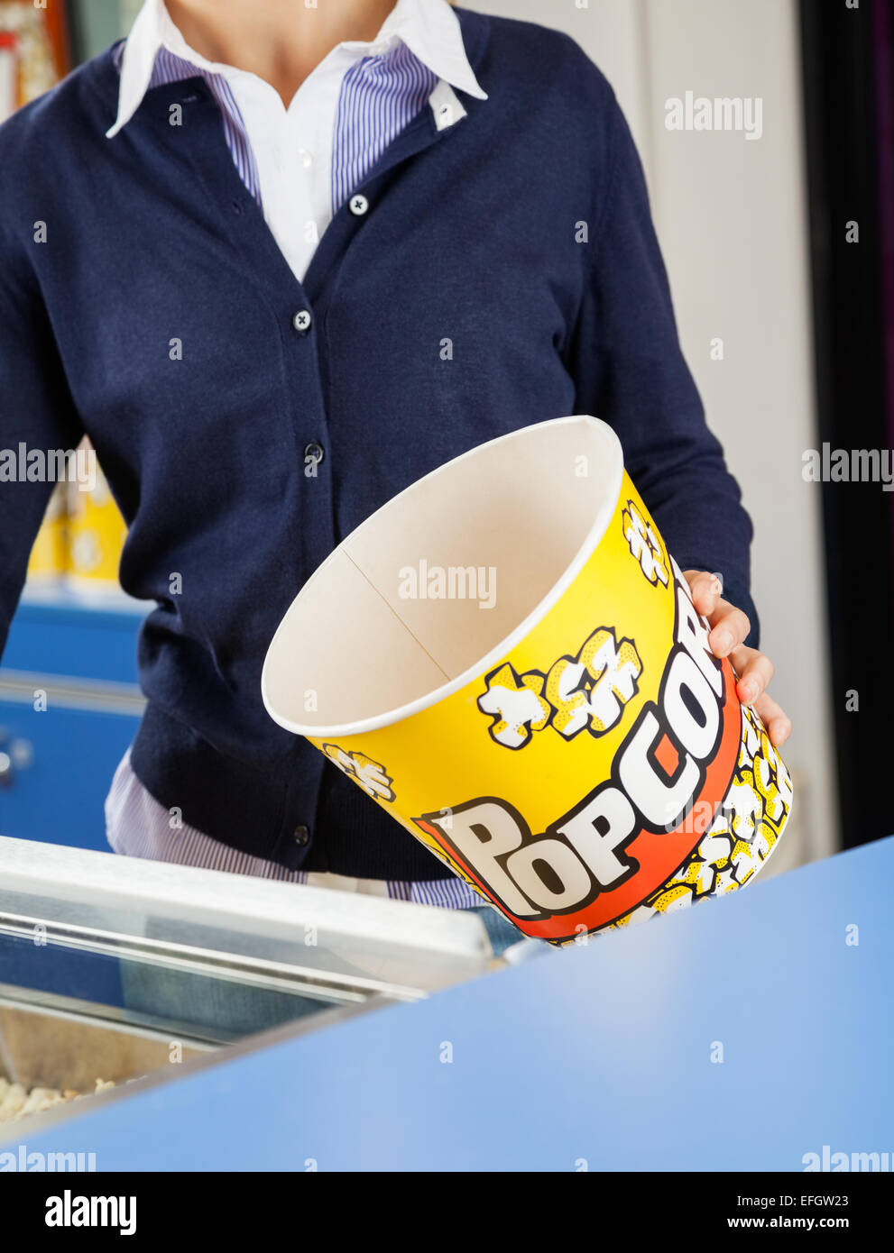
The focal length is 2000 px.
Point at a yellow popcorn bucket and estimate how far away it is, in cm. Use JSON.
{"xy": [533, 690], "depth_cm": 80.0}
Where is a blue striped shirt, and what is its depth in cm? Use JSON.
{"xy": [350, 162], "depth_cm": 122.5}
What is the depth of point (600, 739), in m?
0.823
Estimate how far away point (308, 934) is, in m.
0.804
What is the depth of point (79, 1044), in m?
0.841
